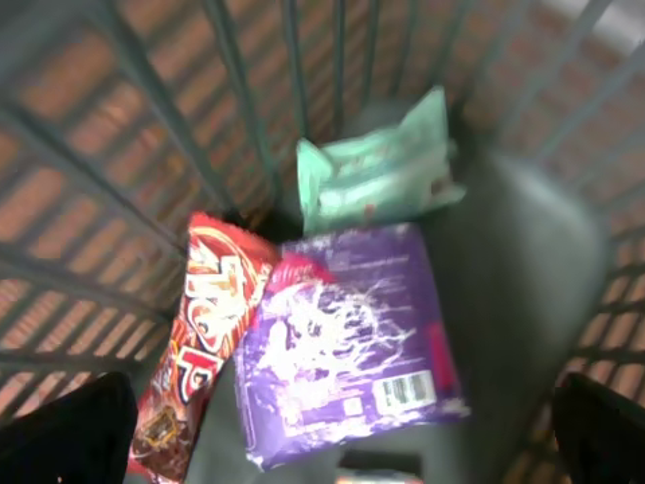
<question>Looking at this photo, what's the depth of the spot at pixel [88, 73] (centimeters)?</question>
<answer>12.8 centimeters.</answer>
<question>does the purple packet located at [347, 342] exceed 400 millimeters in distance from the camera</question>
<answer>No.</answer>
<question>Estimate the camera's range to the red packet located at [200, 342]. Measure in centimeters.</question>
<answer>26.0 centimeters.</answer>
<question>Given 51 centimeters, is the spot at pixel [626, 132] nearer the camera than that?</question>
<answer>Yes.</answer>
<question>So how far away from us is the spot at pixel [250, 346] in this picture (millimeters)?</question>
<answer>258 millimeters.</answer>
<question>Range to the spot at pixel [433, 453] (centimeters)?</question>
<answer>28.6 centimeters.</answer>
